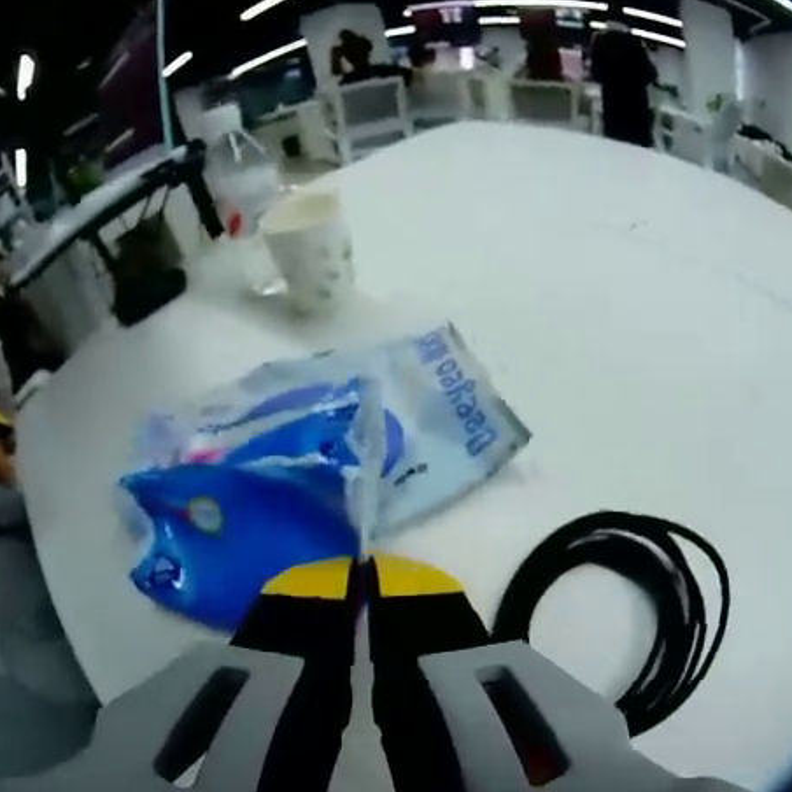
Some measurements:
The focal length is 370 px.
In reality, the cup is 2.1 inches wide.
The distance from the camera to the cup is 8.9 inches.
